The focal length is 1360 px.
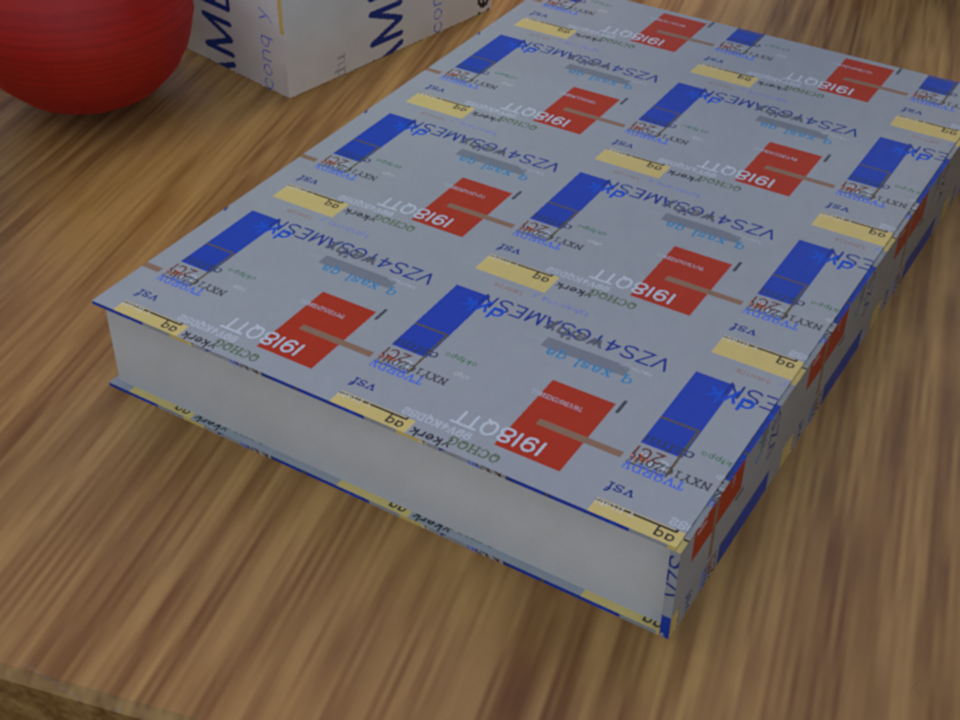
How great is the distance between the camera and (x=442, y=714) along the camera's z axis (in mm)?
243

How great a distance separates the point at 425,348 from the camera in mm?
287

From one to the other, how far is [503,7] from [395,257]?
19.9cm

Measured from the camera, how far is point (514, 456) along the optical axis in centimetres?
26.1

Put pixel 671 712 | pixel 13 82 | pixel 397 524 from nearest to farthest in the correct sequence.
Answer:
pixel 671 712 → pixel 397 524 → pixel 13 82

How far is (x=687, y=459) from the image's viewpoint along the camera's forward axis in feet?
0.855

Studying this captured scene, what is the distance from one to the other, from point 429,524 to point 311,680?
1.74 inches

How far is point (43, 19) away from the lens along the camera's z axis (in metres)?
0.375

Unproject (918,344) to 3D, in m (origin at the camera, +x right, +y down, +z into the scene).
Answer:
(0.107, -0.004, 0.330)

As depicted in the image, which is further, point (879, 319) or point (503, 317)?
point (879, 319)

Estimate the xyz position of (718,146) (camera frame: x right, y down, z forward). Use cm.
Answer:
(6.3, -5.6, 35.6)

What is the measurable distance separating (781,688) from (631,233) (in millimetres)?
119

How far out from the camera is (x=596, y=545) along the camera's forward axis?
0.257 meters

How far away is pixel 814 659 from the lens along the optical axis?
0.831ft

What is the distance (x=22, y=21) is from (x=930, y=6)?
310 millimetres

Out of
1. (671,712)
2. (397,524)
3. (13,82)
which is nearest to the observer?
(671,712)

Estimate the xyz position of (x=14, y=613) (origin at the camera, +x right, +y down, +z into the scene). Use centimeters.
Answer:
(-8.9, 4.9, 26.1)

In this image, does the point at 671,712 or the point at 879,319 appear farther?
the point at 879,319

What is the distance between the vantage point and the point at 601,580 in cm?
26.1

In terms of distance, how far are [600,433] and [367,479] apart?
52mm

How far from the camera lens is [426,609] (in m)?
0.262

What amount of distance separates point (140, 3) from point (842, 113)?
0.199 metres
